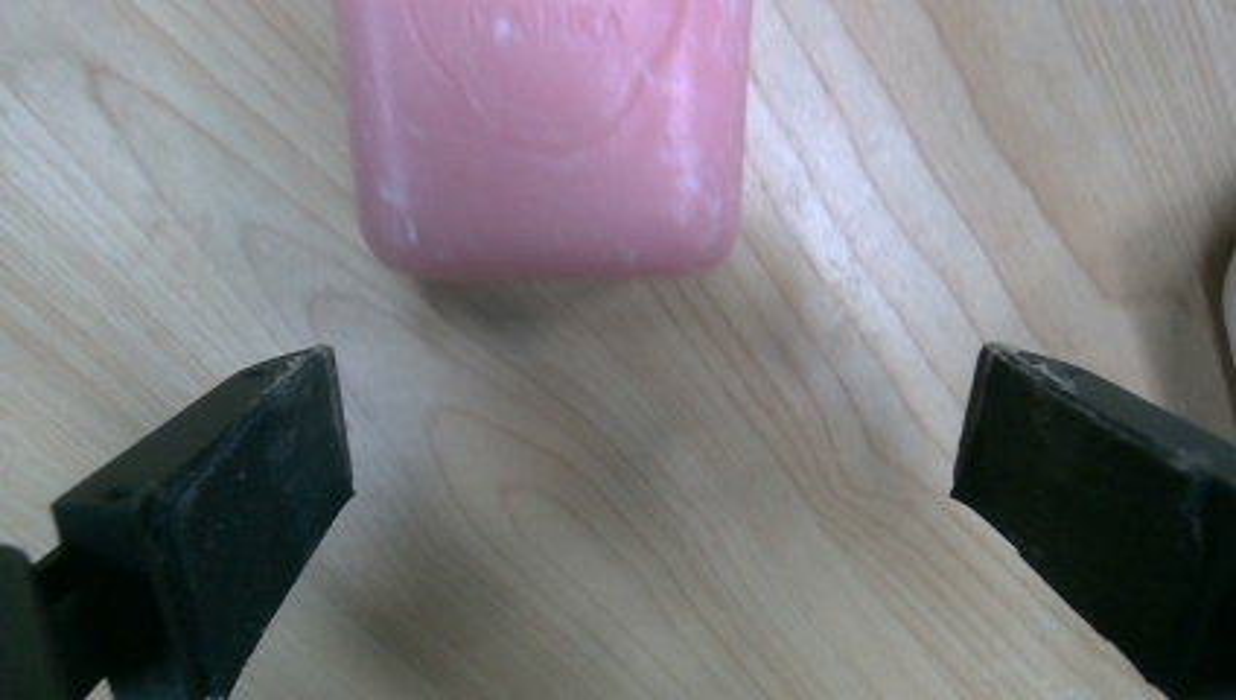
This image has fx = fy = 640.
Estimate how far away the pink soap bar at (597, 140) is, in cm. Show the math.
True span ≈ 4.8 cm
Edge pixels: (354, 140), (741, 140)
Apparent span = 741 - 354 = 387 px
Distance from the camera = focal length * true span / apparent span = 640 * 4.8 / 387 = 7.9 cm
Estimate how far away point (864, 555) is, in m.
0.14
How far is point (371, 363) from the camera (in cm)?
11.6
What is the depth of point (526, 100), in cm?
7.3
